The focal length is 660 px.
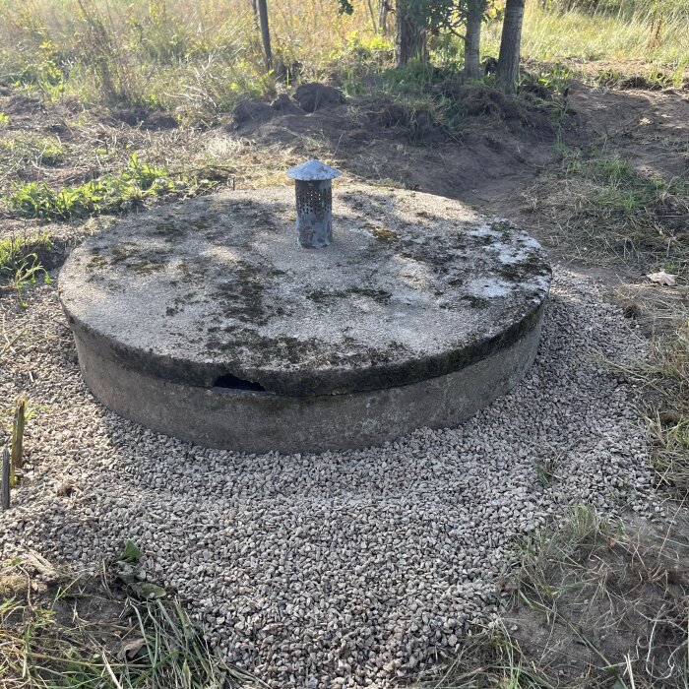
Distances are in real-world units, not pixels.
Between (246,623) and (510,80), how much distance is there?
6.44 m

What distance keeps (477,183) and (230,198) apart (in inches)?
98.2

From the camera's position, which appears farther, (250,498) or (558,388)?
(558,388)

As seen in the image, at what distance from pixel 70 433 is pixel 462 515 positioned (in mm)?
1637

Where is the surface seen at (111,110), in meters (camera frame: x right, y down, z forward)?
(-2.54, -2.55, 7.26)

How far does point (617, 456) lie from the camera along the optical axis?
2639 millimetres

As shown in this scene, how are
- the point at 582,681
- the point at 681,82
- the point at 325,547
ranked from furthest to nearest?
the point at 681,82, the point at 325,547, the point at 582,681

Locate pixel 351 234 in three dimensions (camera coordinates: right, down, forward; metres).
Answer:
(0.04, -0.59, 3.55)

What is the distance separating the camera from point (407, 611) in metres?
2.09

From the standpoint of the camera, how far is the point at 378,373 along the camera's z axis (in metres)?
2.48

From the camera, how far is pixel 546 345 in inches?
131

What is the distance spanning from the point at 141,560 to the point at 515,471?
1406 mm

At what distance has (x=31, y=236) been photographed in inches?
173

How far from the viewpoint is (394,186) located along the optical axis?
5.28 m

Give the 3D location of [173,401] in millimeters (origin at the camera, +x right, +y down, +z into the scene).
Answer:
(-673, 223, 2621)

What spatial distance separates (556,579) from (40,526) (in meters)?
1.78

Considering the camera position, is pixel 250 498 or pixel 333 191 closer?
pixel 250 498

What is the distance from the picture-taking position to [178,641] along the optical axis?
2043mm

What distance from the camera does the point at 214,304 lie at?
2865 millimetres

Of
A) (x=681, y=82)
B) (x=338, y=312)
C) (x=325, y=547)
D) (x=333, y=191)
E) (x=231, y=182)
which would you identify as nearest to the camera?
(x=325, y=547)

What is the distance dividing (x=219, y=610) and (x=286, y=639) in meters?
0.24

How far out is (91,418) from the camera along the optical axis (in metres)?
2.86

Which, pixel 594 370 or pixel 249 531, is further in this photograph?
pixel 594 370
